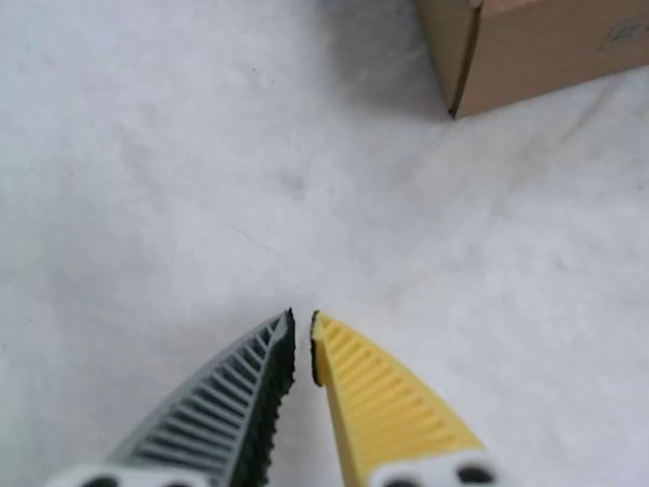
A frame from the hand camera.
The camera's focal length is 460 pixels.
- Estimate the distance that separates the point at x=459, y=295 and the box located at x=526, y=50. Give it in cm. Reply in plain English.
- 7.1 cm or so.
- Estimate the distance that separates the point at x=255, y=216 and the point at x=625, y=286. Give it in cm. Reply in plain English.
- 11.6 cm or so.
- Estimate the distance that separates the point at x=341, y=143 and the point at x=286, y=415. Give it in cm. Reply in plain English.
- 8.9 cm or so.
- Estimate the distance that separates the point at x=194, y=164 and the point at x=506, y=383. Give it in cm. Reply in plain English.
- 12.2 cm or so.
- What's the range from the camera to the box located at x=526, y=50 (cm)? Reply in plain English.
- It's roughly 11.8 cm from the lens.
